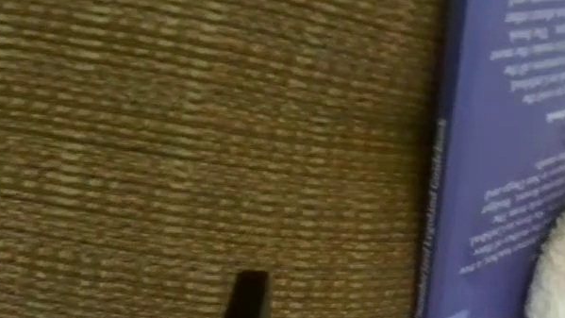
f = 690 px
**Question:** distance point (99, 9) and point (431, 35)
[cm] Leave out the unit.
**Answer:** 10.2

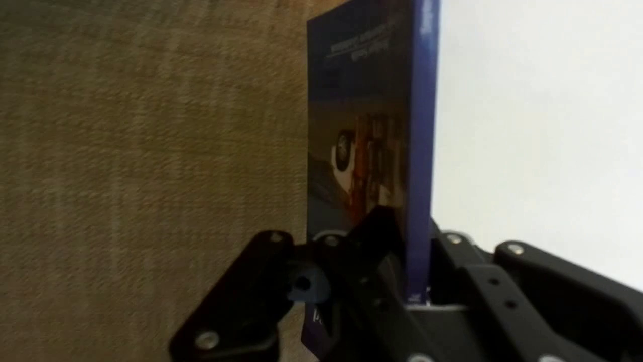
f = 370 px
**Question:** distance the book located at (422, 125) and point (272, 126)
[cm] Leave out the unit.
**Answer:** 20.2

